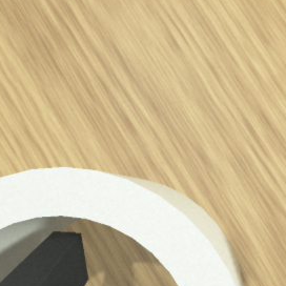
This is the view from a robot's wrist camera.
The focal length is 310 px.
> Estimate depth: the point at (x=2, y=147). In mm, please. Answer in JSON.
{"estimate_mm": 151}
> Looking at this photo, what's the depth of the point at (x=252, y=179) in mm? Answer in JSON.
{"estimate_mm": 119}
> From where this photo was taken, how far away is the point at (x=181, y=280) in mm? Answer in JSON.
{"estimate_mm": 75}
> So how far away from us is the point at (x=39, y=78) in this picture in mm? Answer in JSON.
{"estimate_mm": 152}
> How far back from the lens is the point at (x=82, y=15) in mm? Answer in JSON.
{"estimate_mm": 152}
